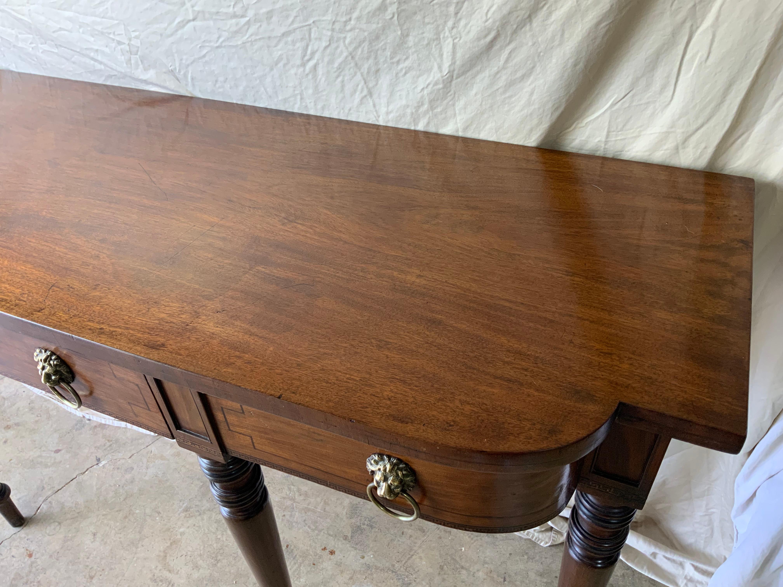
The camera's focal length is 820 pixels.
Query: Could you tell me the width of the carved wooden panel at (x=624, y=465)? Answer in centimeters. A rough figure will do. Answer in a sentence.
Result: To fit around the carved wooden panel at (x=624, y=465), the fingers should spread 7 cm.
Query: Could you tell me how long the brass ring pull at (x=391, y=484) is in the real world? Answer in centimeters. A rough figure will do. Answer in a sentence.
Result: In real life, the brass ring pull at (x=391, y=484) is about 8 cm long.
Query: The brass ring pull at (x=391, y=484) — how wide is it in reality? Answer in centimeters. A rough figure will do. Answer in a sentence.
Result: The real-world width of the brass ring pull at (x=391, y=484) is close to 5 cm.
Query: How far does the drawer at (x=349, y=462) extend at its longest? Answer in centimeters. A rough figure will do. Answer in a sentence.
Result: At full length, the drawer at (x=349, y=462) measures close to 46 cm.
